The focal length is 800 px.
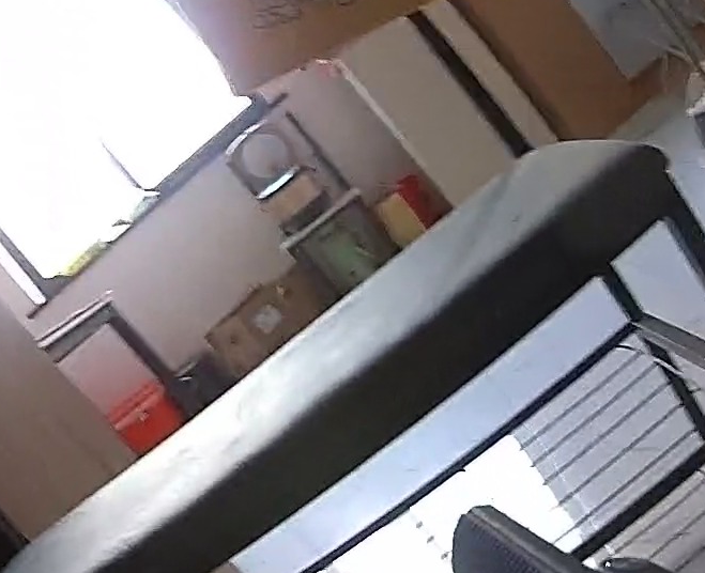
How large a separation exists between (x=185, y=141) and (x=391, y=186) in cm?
90.9

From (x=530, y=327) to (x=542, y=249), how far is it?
2.22 inches

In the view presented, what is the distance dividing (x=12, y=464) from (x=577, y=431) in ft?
2.94

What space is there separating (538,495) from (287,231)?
2173 millimetres

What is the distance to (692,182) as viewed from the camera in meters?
1.83

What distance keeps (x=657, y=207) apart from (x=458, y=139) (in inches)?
91.48

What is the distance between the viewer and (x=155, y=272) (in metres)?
3.30

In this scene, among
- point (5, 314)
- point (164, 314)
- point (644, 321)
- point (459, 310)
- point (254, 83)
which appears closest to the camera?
point (459, 310)

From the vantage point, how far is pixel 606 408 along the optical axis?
1296 millimetres

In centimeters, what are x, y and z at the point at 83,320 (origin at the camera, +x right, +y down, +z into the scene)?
(-94.7, 11.5, 271.5)

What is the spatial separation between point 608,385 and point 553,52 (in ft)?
5.53

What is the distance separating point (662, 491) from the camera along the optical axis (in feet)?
1.95

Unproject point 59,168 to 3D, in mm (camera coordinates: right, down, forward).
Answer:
(-1293, -543, 3373)

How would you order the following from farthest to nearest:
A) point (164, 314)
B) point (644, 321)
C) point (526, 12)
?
1. point (164, 314)
2. point (526, 12)
3. point (644, 321)

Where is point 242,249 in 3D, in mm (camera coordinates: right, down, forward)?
(-455, -154, 3293)

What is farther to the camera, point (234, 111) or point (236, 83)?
point (234, 111)

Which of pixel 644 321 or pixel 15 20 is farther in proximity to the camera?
pixel 15 20

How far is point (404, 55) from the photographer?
278.1 centimetres

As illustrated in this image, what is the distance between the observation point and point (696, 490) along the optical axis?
0.92 m

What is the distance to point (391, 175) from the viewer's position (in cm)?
322.6

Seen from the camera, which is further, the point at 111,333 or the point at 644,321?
the point at 111,333

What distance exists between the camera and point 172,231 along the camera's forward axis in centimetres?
331.5

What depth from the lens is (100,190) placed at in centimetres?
337.8
